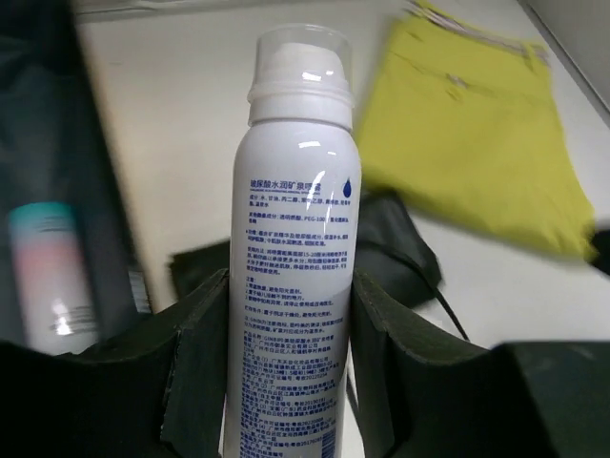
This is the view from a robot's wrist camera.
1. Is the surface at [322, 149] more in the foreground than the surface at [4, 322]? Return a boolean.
true
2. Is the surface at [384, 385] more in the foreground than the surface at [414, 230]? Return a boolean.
true
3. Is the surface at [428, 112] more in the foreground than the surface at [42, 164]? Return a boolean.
false
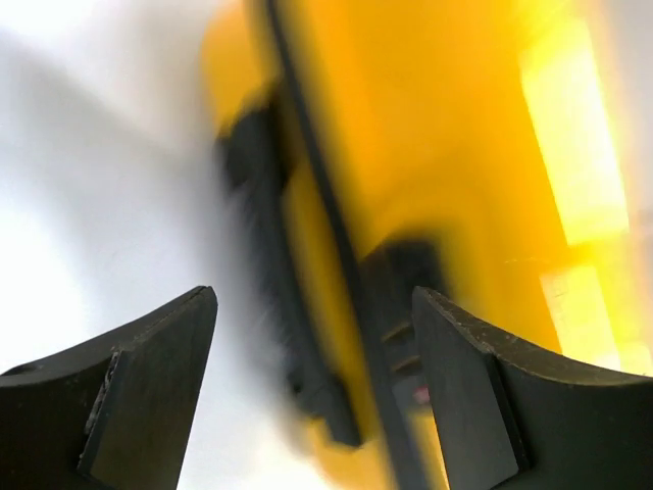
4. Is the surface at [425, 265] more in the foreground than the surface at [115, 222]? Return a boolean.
true
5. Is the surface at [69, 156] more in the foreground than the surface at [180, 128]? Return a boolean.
true
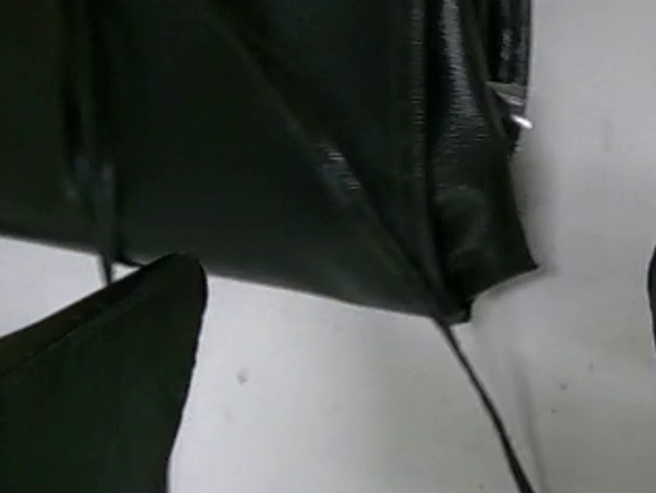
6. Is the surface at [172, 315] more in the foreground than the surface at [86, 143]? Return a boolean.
true
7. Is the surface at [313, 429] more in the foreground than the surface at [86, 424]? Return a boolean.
false
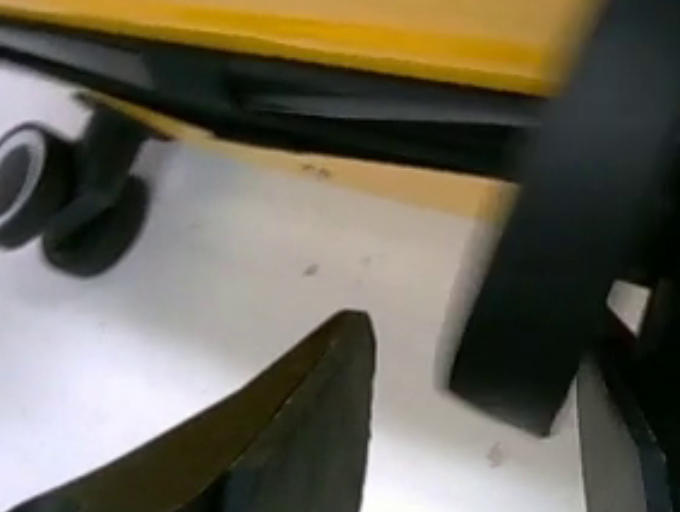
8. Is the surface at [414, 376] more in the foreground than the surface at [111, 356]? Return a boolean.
true
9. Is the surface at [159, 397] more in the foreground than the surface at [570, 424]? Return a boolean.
false
